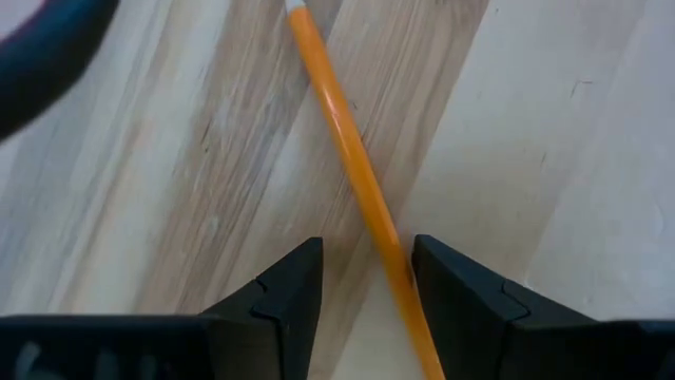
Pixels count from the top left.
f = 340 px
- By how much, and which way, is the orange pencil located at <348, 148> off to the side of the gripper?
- 0.8 centimetres to the left
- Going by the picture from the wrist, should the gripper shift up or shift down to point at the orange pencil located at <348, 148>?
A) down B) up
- B
